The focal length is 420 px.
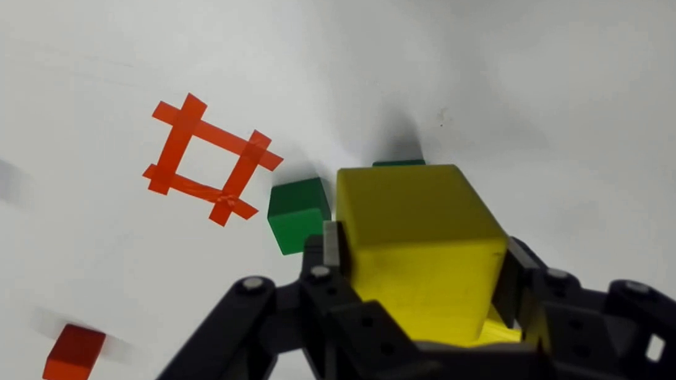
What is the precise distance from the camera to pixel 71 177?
0.40 m

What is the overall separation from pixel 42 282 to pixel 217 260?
0.21 meters

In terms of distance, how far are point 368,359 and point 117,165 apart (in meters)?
0.38

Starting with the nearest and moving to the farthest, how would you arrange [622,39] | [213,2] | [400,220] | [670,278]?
[400,220] → [213,2] → [622,39] → [670,278]

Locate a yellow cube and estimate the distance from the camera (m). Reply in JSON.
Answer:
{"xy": [421, 210], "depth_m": 0.153}

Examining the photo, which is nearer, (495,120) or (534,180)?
(495,120)

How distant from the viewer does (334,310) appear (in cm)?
9.9

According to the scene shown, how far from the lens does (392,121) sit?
0.38 m

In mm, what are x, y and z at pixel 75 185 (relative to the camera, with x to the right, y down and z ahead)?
(-255, -4, 404)

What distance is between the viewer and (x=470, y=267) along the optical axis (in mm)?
140

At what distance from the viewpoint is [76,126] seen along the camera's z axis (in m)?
0.37

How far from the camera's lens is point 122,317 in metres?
0.52

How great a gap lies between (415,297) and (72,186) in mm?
389

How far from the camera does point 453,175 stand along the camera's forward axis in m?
0.18

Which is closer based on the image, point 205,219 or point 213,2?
point 213,2

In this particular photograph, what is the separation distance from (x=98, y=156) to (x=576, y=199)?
1.548 feet

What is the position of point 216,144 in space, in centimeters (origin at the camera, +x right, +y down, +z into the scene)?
(-11.2, -4.1, 38.5)

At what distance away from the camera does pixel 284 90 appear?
359mm
